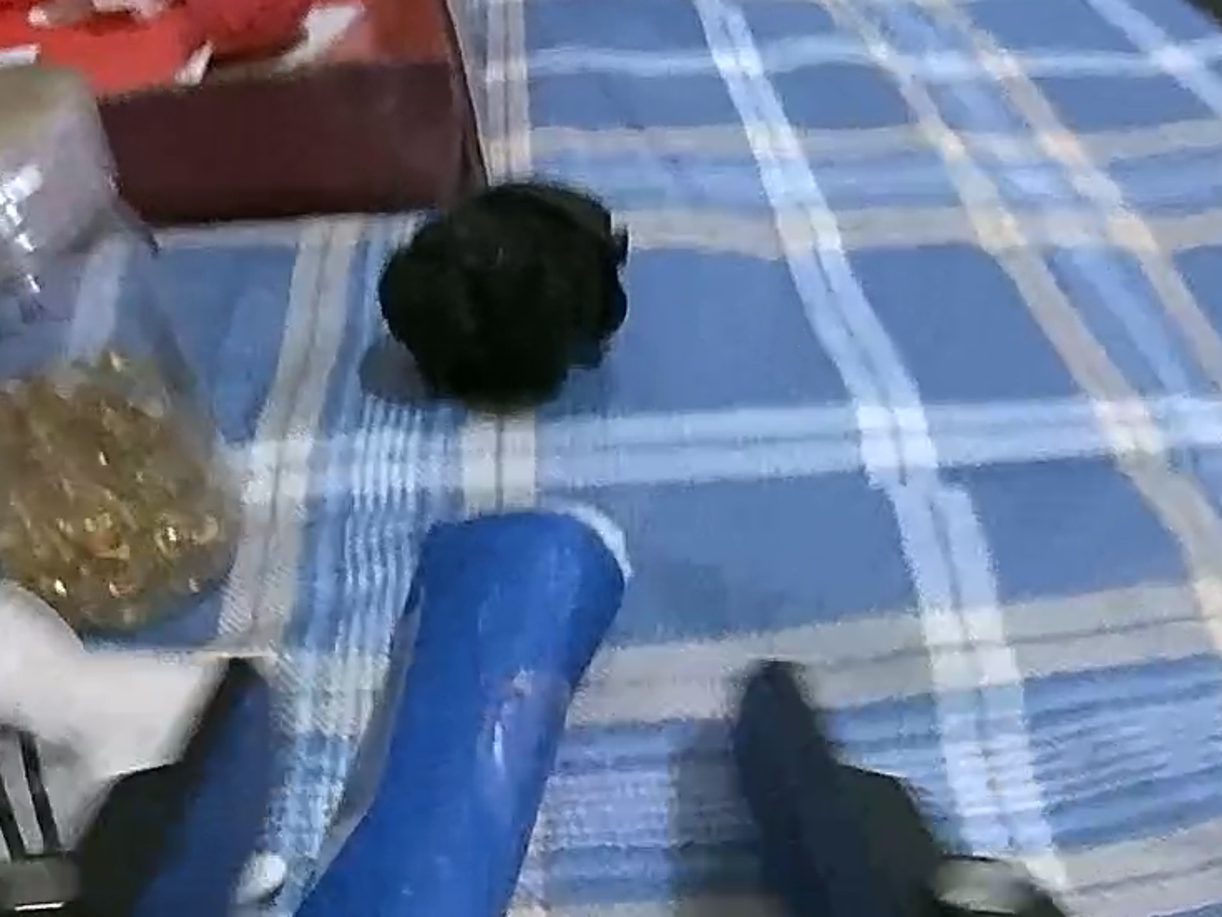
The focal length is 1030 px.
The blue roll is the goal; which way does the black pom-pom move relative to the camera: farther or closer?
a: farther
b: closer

b

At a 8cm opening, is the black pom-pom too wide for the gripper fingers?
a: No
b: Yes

a

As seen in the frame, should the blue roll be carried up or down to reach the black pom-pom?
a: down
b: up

b

